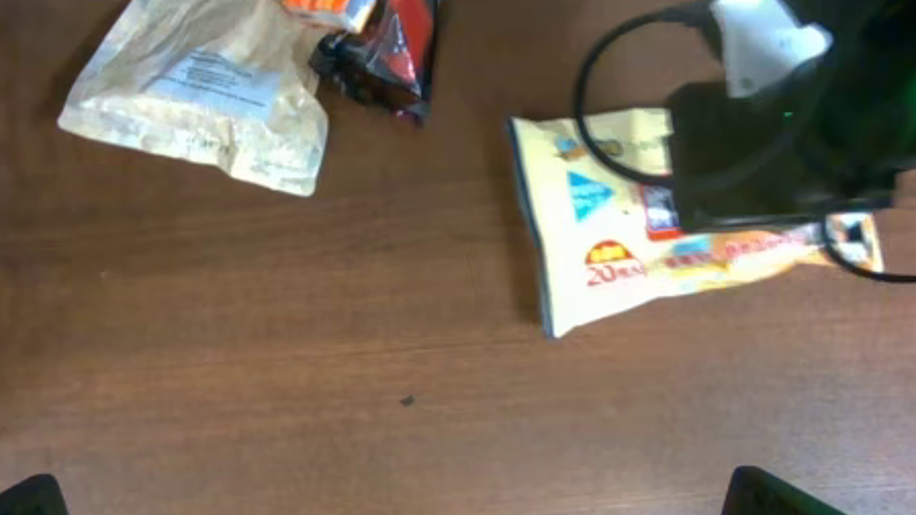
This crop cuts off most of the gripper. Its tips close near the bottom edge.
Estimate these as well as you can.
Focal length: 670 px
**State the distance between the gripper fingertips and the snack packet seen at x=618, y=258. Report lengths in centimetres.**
32.7

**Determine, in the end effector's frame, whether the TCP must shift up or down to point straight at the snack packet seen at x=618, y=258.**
down

